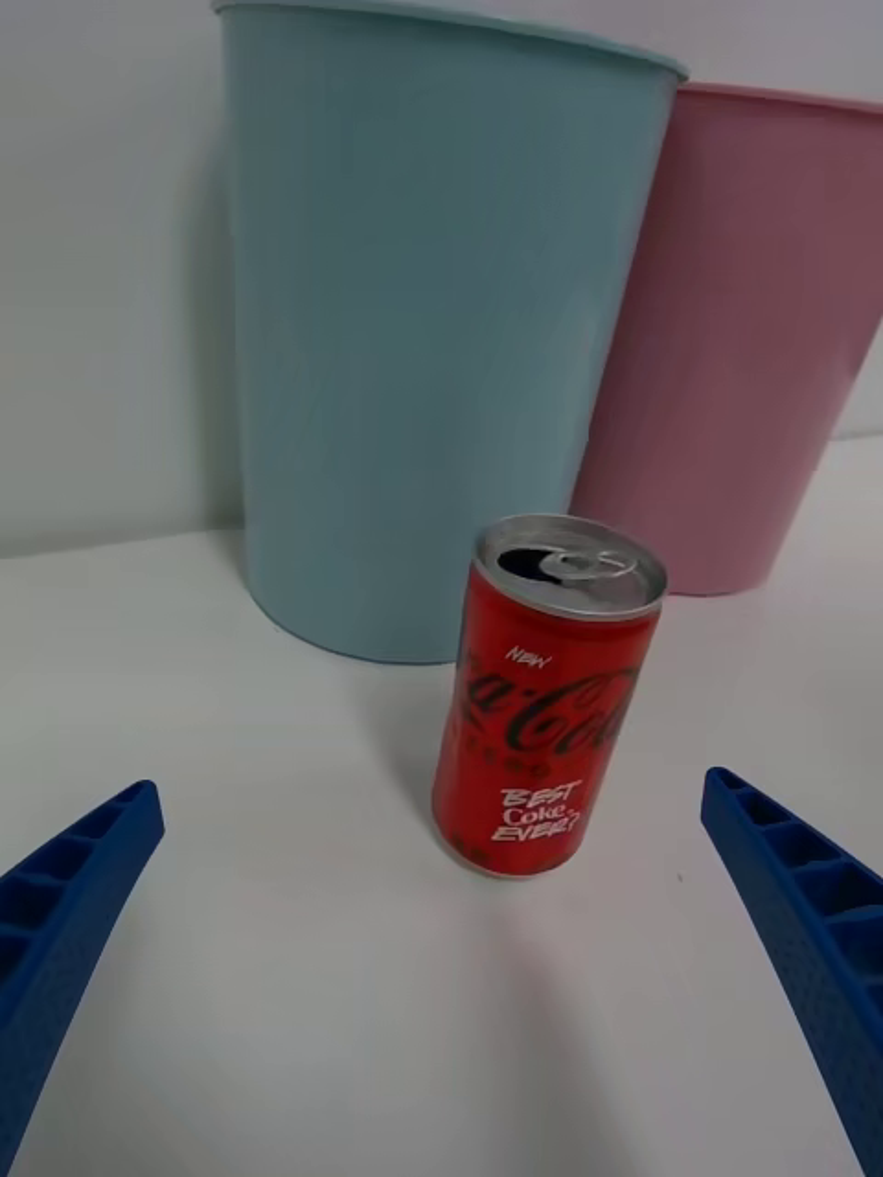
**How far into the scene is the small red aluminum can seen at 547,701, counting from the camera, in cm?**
18.5 cm

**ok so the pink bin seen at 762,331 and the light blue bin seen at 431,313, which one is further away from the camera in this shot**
the pink bin

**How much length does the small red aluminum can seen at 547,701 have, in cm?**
11.1 cm

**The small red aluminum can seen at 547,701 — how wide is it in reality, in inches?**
1.8 in

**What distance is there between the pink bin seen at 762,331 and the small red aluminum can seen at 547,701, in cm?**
22.4 cm

